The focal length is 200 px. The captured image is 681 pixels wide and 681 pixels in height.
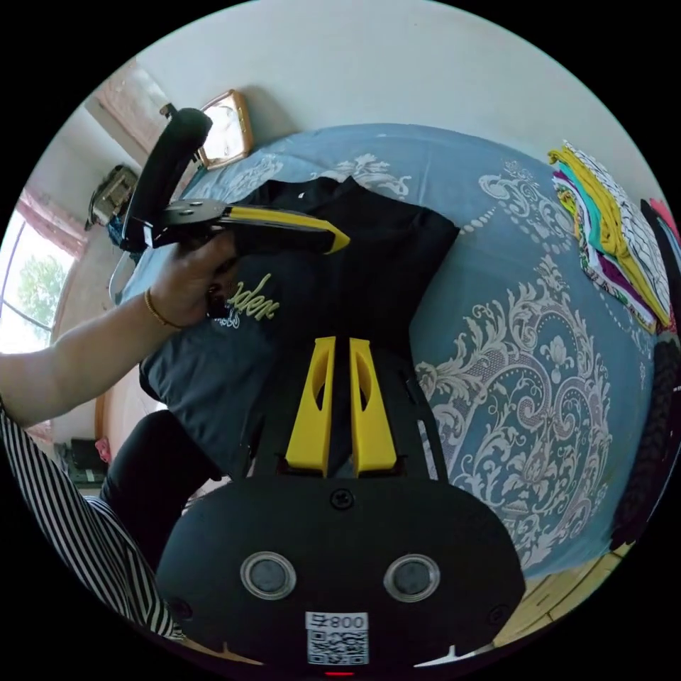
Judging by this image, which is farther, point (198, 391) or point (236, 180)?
point (236, 180)

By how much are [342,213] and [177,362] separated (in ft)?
1.574

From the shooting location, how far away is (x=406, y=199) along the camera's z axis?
0.332m

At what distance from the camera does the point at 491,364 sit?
0.723ft

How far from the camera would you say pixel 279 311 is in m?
0.316

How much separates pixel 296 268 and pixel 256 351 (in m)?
0.159

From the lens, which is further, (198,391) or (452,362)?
(198,391)

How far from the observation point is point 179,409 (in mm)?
318

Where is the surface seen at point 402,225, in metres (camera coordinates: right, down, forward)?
(0.106, -0.211, 0.304)

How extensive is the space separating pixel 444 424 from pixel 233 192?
2.998 feet

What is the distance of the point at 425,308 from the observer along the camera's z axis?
0.870 feet

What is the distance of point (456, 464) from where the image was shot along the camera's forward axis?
0.197 meters

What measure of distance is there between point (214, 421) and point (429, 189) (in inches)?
24.67

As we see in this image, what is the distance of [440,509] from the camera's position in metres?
0.041

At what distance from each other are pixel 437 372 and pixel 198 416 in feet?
1.343

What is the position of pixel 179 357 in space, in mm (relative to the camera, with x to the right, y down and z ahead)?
(-370, 28, 362)

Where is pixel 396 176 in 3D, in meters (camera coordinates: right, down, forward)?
(0.126, -0.394, 0.358)

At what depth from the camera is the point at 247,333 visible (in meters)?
0.320

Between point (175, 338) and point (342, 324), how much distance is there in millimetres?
409

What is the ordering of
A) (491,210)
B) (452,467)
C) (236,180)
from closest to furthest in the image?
(452,467), (491,210), (236,180)

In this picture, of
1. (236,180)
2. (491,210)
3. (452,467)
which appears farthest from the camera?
(236,180)

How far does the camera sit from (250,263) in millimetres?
367
